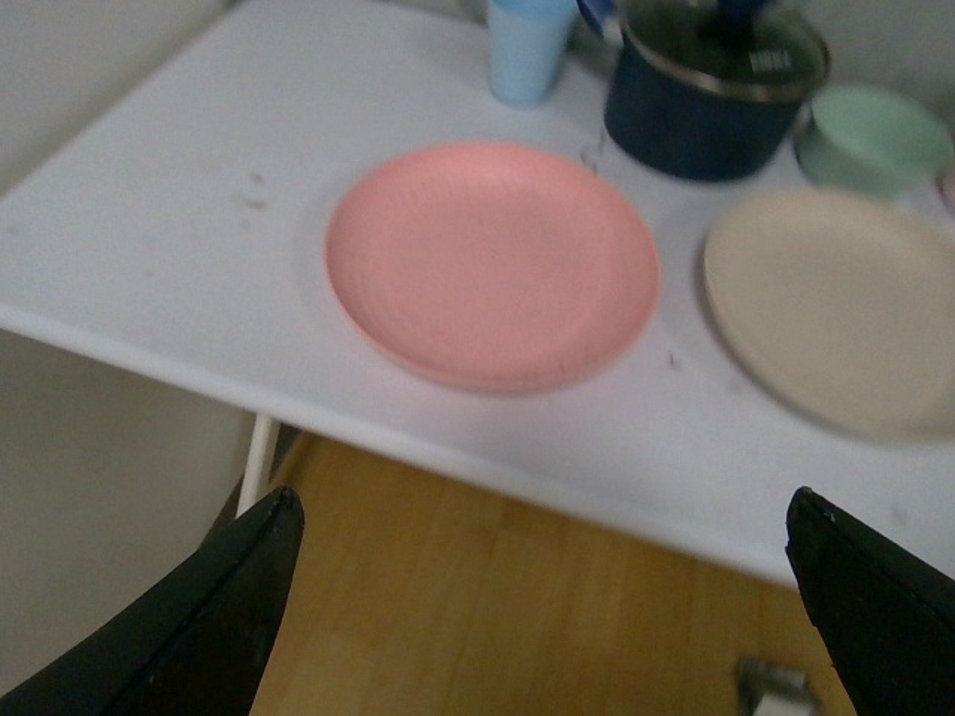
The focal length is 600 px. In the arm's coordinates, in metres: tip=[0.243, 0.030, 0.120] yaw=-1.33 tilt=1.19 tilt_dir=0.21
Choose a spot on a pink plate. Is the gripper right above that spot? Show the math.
Pink plate: pixel (493, 261)
Where the gripper would land: (445, 703)
Error right in the image ≈ 0.021 m
Error up in the image ≈ 0.281 m
Image right, in the arm's axes = (cos(yaw), sin(yaw)) = (cos(-1.33), sin(-1.33)) = (0.238, -0.971)
Image up, in the arm's axes = (-sin(yaw), cos(yaw)) = (0.971, 0.238)
Move = error right × image right + error up × image up = 0.021 × (0.238, -0.971) + 0.281 × (0.971, 0.238) = (0.278, 0.046) m
New position = tip + move = (0.243, 0.030) + (0.278, 0.046) = (0.521, 0.076) m
Length of the move = √(0.278² + 0.046²) = 0.282 m
Lined up (within 0.02 m)? 0.282 ≥ 0.02, so no
